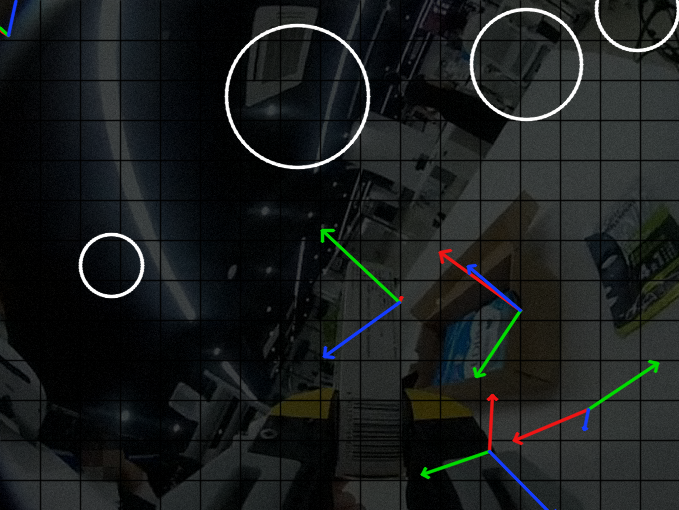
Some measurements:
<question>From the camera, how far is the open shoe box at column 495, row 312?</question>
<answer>0.31 m</answer>
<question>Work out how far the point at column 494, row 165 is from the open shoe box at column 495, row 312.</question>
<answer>0.65 m</answer>
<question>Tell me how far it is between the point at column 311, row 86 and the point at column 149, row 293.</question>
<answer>3.24 m</answer>
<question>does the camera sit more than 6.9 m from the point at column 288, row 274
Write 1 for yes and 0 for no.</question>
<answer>0</answer>
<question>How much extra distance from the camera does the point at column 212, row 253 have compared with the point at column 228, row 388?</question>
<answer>0.85 m</answer>
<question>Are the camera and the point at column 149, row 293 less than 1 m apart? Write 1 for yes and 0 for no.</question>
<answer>0</answer>
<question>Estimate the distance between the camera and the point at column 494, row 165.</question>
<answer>0.75 m</answer>
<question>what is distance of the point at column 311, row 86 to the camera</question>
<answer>3.15 m</answer>
